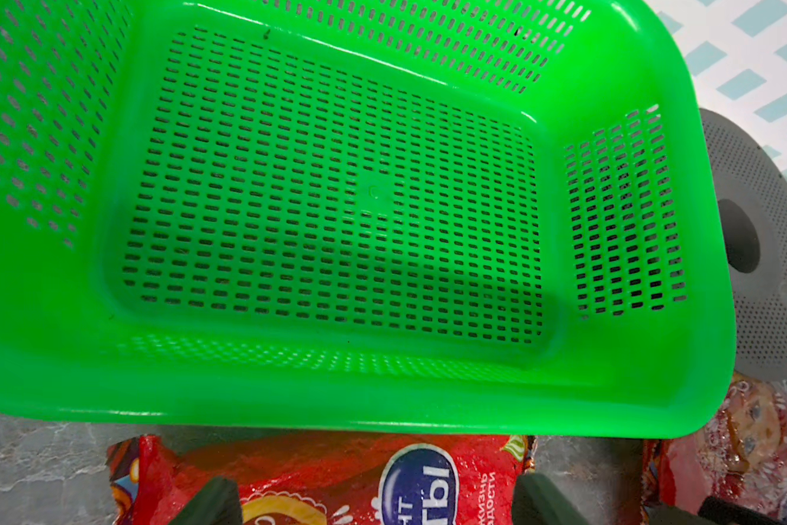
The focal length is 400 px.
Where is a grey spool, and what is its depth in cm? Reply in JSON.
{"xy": [773, 261], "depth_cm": 30.3}
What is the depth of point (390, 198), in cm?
27.6
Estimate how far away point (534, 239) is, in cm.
31.0
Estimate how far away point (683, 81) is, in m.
0.263
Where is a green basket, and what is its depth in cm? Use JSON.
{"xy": [288, 179], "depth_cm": 25.3}
